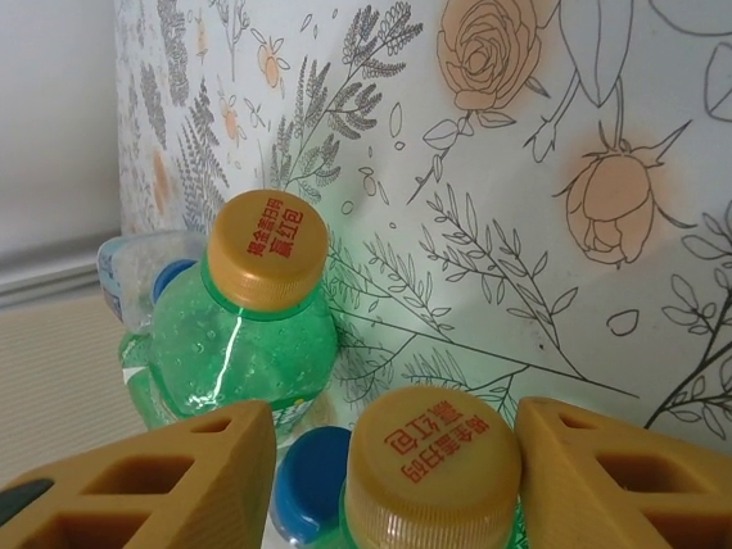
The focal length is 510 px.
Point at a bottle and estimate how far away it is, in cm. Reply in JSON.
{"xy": [243, 330], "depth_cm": 13.9}
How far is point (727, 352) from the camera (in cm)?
7.3
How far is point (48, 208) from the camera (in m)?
0.71
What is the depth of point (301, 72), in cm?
16.1
